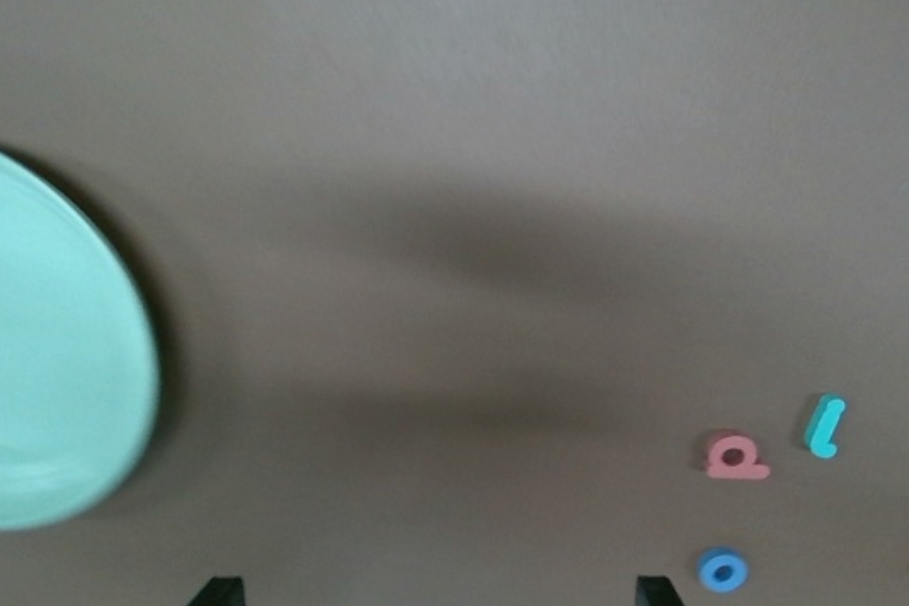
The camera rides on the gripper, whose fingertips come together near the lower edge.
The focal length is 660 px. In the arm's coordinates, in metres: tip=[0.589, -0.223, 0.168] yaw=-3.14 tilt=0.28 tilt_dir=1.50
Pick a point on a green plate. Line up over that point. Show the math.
Green plate: pixel (45, 349)
Spot straight below the gripper: (468, 341)
Gap right in the image ≈ -0.212 m
Gap up in the image ≈ 0.000 m
Image right, in the arm's axes = (cos(yaw), sin(yaw)) = (cos(-3.14), sin(-3.14)) = (-1.000, -0.002)
Image up, in the arm's axes = (-sin(yaw), cos(yaw)) = (0.002, -1.000)
Move = gap right × image right + gap up × image up = -0.212 × (-1.000, -0.002) + 0.000 × (0.002, -1.000) = (0.212, 0.000) m
New position = tip + move = (0.589, -0.223) + (0.212, 0.000) = (0.801, -0.223) m
Length of the move = √(0.212² + 0.000²) = 0.212 m
Already lined up (within 0.02 m)? 0.212 ≥ 0.02, so no
